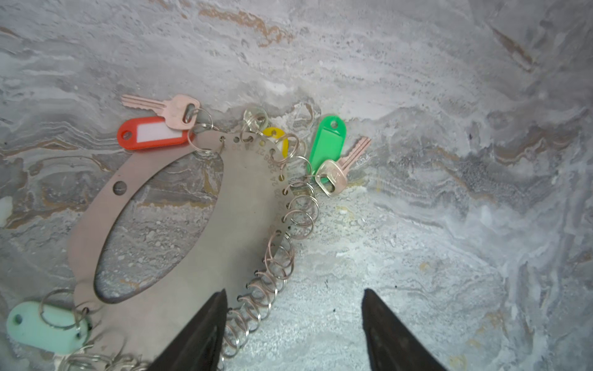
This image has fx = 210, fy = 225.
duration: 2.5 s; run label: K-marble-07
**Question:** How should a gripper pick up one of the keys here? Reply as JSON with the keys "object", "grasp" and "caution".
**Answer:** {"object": "key", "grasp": "pinch the wide head from above", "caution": "lift slowly so the attached ring does not snag"}

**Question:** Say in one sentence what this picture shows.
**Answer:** Keys, colourful plastic tags and many wire rings lie around a flat grey metal piece with a large opening, on a marbled grey surface, with two dark gripper fingertips at the bottom edge.

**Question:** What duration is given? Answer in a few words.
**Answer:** 2.5 s

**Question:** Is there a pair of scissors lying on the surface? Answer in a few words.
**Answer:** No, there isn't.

**Question:** How far into the scene is the yellow tag at (279, 138), counting from the camera?
**Answer:** 15.3 cm.

**Question:** Range to the surface at (519, 75)?
**Answer:** 18.0 cm.

**Question:** Which is farther away in this picture, the surface at (196, 348) or the red tag at (153, 131)?
**Answer:** The red tag at (153, 131).

**Question:** Less than 9.4 cm from the camera: is that where the green tag at (330, 147) is?
**Answer:** No.

